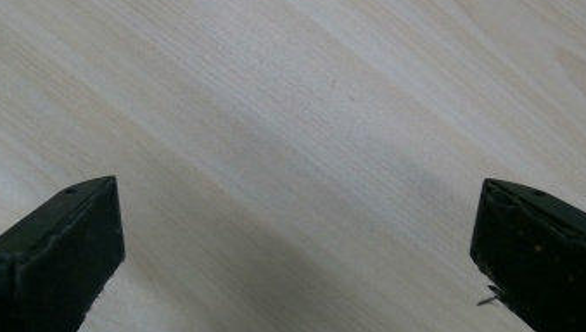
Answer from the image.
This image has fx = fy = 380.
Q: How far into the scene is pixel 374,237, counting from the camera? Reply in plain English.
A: Looking through the camera, pixel 374,237 is about 0.149 m away.
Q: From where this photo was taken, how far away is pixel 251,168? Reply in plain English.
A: The photo places pixel 251,168 at a depth of 0.145 m.
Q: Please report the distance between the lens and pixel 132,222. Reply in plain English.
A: The distance between the lens and pixel 132,222 is 0.133 m.
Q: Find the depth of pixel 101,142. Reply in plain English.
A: The distance between the lens and pixel 101,142 is 0.136 m.
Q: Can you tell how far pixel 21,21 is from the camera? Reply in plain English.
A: Pixel 21,21 appears at a camera distance of 0.138 m.
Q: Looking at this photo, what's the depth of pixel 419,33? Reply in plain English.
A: From the look of it, pixel 419,33 is 0.171 m from the camera.
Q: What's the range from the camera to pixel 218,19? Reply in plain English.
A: Pixel 218,19 appears at a camera distance of 0.154 m.
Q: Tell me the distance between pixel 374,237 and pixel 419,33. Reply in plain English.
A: Measured in 3D, the distance from pixel 374,237 to pixel 419,33 is 0.092 m.
